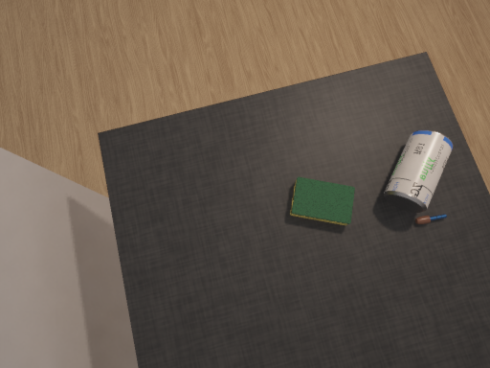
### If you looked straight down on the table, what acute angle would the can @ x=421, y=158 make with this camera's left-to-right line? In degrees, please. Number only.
62

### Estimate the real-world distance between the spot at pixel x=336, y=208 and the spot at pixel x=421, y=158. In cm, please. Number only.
15.0

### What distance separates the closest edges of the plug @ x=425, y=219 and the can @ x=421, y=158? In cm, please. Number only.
1.4

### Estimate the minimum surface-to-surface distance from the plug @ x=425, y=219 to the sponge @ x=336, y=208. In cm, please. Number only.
10.9

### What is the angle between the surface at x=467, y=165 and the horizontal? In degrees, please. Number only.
0

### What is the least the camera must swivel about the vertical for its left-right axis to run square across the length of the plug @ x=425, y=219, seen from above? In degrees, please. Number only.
82

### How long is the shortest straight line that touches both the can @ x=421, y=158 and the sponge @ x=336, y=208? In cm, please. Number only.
4.6

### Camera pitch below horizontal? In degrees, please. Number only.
77

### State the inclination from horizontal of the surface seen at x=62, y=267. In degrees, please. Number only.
90

